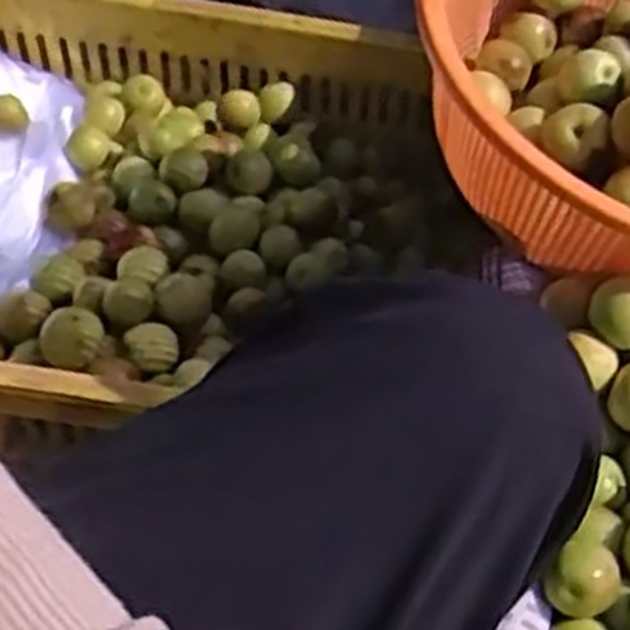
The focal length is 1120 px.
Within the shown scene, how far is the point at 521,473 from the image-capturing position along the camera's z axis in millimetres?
391

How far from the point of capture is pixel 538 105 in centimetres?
59.9

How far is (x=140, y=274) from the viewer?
29.61 inches

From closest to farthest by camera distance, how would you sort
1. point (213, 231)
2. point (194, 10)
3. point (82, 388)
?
point (82, 388)
point (213, 231)
point (194, 10)

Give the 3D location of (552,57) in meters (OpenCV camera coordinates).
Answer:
(0.135, -0.146, 0.628)

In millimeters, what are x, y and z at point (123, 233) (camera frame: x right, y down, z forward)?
(-133, -57, 811)

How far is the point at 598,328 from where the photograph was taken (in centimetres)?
50.3

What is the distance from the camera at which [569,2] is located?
0.634 metres

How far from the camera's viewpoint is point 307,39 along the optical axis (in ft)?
2.963

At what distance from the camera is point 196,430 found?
0.411 meters

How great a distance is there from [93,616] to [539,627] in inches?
7.86

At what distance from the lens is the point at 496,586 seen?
414 mm

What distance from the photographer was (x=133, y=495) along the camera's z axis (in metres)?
0.398

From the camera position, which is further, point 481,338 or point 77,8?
point 77,8

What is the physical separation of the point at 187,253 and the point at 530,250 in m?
0.326

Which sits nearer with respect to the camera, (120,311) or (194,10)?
(120,311)

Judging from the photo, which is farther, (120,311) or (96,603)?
(120,311)

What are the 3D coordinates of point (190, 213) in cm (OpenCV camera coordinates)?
(-8.8, -7.3, 82.4)

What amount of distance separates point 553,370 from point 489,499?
0.176 ft

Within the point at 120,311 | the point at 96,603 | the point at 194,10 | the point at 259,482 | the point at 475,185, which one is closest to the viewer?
the point at 96,603

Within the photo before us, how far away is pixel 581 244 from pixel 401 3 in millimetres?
560

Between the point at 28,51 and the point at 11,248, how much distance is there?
0.763ft

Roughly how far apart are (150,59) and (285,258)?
265mm
